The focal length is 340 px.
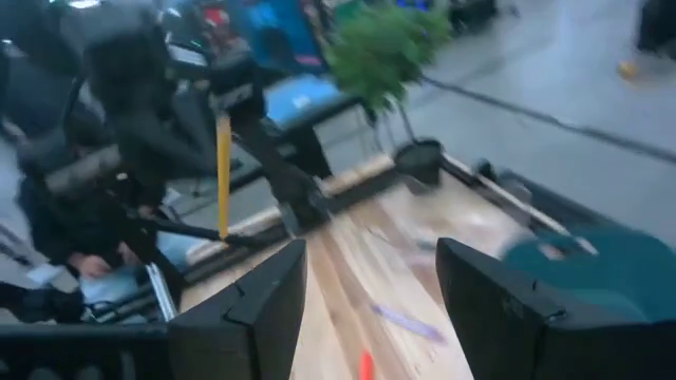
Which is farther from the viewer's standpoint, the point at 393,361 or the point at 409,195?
the point at 409,195

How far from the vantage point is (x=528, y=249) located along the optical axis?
47.7 cm

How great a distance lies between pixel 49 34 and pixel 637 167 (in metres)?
2.381

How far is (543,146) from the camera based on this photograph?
7.300ft

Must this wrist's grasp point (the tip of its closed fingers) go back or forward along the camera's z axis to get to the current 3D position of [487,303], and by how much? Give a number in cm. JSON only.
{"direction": "back", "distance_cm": 3.3}

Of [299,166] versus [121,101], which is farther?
[299,166]

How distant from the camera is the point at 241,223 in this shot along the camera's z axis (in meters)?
0.998

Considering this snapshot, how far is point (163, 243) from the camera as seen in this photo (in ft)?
2.893

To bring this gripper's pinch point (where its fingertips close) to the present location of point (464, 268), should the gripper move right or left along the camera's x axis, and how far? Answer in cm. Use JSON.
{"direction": "right", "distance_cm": 2.1}

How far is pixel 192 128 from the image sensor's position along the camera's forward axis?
0.257 meters

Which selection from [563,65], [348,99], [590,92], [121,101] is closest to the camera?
[121,101]

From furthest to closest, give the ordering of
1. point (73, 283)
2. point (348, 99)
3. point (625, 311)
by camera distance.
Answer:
1. point (348, 99)
2. point (73, 283)
3. point (625, 311)

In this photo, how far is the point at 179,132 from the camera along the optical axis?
0.258 m

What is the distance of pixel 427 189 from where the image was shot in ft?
2.670

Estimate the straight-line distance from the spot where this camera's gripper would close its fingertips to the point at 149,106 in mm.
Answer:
229

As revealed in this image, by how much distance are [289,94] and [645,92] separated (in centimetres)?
248.0

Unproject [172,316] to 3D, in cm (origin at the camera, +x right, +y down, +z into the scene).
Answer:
(-36.6, 27.5, 75.3)

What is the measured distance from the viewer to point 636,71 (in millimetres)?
2554

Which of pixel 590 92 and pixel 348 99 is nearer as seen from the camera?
pixel 348 99

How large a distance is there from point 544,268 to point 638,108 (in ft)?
8.080

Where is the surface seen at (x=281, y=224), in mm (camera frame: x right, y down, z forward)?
(-150, 85, 903)

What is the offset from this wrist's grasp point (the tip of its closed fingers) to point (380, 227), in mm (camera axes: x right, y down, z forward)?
(86, 62, 674)

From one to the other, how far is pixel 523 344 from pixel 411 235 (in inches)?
26.76

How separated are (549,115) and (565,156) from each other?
0.557 meters

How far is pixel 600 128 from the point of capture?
216.3 cm

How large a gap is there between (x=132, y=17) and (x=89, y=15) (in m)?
0.032

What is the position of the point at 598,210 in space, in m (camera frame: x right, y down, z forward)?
(1.275, 0.091, 1.666)
